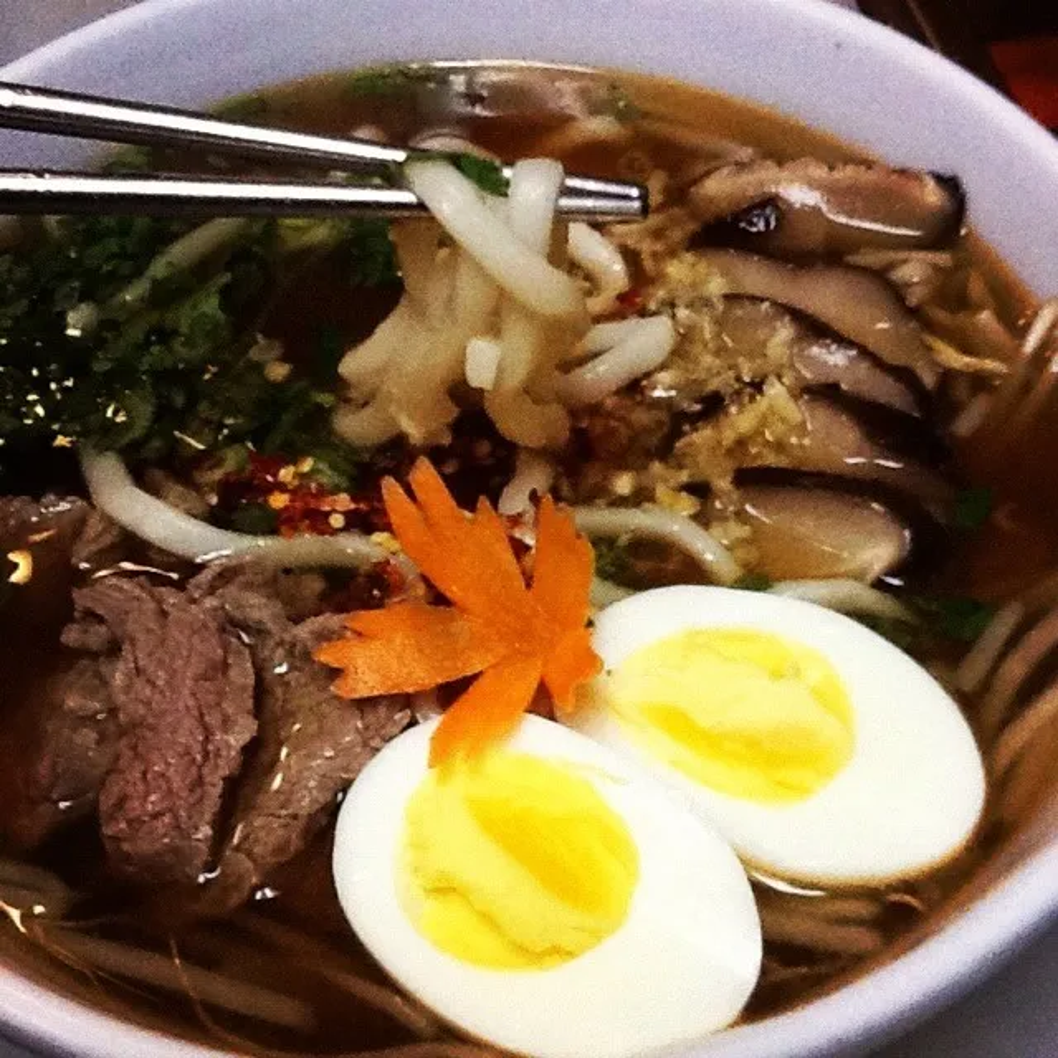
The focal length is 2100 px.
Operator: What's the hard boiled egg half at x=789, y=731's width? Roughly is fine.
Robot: 34 mm.
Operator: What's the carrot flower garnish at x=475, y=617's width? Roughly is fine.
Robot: 39 mm.
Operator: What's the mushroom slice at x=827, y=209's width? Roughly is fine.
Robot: 14 mm.
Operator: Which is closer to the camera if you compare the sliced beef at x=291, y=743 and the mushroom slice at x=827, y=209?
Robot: The sliced beef.
